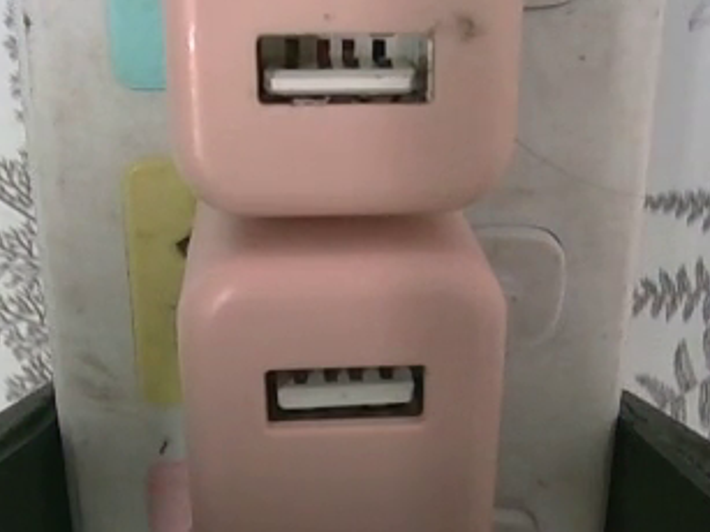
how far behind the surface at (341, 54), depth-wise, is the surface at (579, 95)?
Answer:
About 3.5 centimeters.
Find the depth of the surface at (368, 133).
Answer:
About 7.9 centimeters.
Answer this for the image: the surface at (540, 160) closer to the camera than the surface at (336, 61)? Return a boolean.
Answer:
False
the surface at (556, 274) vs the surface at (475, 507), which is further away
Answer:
The surface at (556, 274).
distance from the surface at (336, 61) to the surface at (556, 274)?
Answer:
About 5.4 centimeters.
